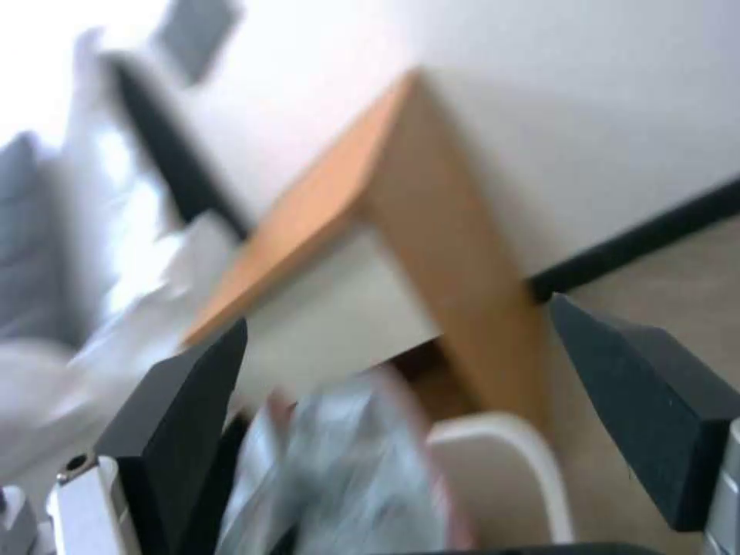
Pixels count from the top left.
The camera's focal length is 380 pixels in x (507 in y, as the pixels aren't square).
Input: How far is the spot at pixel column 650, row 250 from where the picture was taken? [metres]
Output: approx. 0.65 m
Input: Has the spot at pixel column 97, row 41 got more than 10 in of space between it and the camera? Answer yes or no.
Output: yes
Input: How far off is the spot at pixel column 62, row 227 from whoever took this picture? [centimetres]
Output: approx. 67 cm
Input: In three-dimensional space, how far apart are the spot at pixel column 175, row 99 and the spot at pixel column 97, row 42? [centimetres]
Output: approx. 14 cm
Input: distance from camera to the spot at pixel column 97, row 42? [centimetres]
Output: approx. 69 cm
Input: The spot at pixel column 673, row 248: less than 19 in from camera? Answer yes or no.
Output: no
